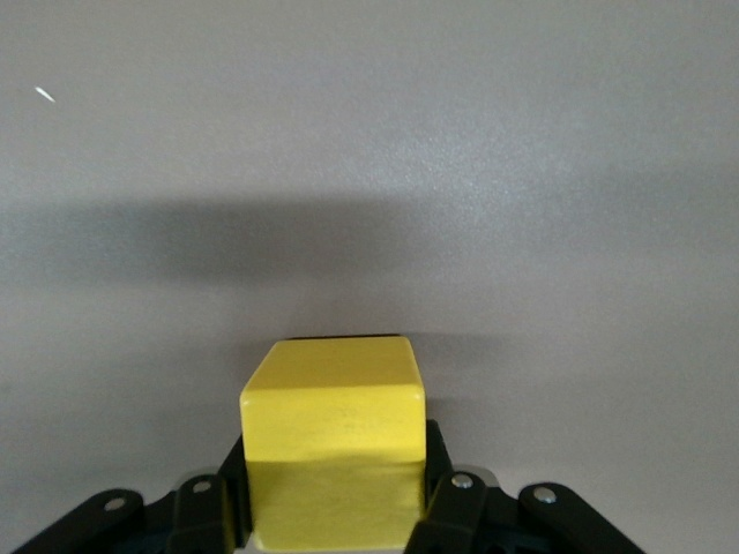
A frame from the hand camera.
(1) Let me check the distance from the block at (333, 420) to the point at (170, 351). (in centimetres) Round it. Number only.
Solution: 8
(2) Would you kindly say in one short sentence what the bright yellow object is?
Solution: It is a yellow block.
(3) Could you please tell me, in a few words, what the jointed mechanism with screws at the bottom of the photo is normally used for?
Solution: Gripping and holding objects
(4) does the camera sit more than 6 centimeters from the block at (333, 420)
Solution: yes
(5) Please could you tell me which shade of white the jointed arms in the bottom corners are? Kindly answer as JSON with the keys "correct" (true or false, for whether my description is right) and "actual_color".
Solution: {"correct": false, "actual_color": "black"}
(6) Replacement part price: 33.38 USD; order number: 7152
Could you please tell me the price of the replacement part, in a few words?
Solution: 33.38 USD
